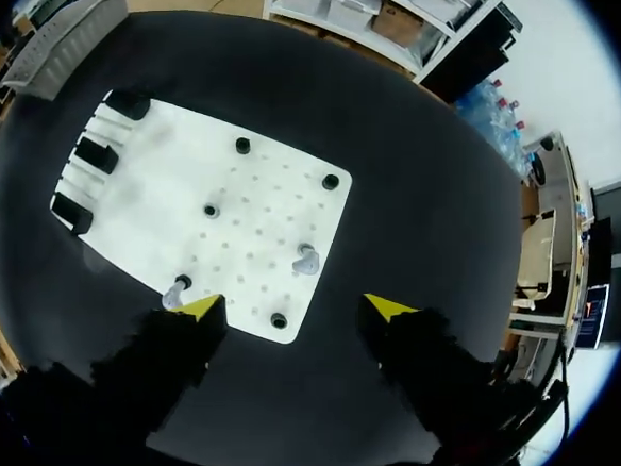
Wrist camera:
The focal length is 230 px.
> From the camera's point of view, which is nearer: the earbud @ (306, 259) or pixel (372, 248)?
The earbud @ (306, 259)
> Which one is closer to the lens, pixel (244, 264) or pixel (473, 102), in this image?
Pixel (244, 264)
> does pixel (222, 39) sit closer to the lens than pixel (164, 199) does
No
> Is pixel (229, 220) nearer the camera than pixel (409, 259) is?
Yes
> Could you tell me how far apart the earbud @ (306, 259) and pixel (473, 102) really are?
173.7 cm
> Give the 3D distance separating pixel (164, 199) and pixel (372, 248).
18.8 cm
